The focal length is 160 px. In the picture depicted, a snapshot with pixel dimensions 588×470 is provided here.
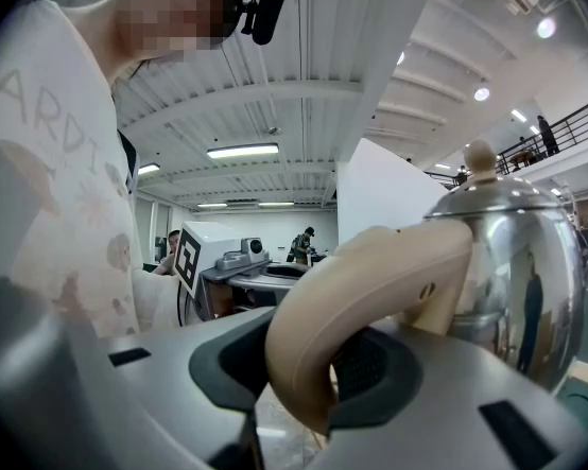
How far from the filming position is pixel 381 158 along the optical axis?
9.943 feet

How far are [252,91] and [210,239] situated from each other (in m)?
2.00

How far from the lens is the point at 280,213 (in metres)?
5.18

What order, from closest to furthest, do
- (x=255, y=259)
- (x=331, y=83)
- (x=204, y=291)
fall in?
(x=204, y=291)
(x=255, y=259)
(x=331, y=83)

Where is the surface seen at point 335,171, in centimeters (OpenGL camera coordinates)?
(81.6, 125.4, -294.2)

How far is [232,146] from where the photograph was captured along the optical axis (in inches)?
84.73

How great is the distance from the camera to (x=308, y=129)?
7.144 feet

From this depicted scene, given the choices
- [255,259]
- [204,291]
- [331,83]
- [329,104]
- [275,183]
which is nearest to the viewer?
[204,291]

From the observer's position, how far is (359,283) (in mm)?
64

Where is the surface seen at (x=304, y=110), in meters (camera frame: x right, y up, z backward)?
(0.112, 1.646, -1.791)

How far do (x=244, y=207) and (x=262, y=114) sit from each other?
3625 mm

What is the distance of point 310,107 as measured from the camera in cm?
173.2

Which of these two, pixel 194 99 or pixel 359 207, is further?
pixel 359 207

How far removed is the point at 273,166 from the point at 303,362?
11.596 ft

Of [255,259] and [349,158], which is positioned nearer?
[255,259]

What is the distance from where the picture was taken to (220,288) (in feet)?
0.54

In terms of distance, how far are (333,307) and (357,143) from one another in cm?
268.5

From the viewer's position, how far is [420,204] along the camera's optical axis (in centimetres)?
295.7

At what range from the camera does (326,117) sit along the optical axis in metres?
1.89

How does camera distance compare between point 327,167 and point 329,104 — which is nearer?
point 329,104

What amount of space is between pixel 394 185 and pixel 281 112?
8.724 feet

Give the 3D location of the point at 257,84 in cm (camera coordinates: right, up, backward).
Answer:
(-43.8, 166.5, -135.9)

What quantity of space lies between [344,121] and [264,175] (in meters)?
2.31
